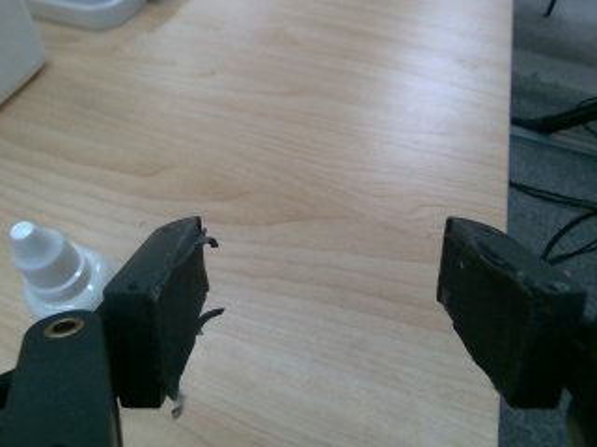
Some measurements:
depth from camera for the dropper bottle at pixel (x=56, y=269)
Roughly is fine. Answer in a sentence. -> Seen from the camera, the dropper bottle at pixel (x=56, y=269) lies at a depth of 13 centimeters.
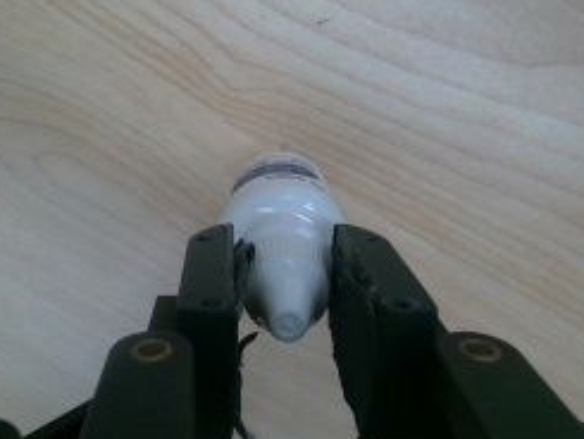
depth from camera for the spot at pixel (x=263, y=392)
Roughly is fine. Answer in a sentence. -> Seen from the camera, the spot at pixel (x=263, y=392) lies at a depth of 20 centimeters.
